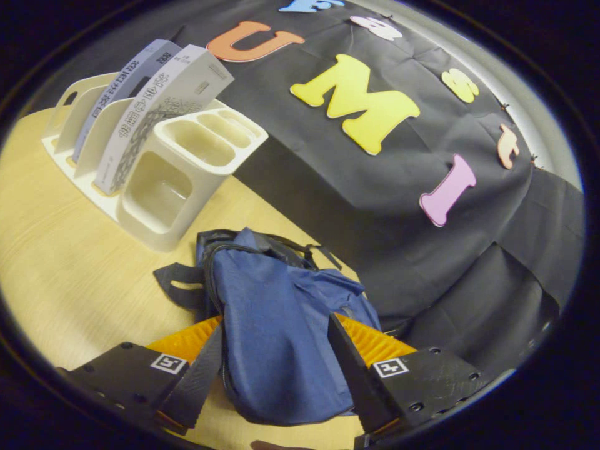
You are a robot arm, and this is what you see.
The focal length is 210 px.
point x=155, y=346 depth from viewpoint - 7 centimetres
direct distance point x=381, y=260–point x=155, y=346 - 78 centimetres
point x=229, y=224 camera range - 40 centimetres
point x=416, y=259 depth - 70 centimetres
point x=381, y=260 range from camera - 73 centimetres
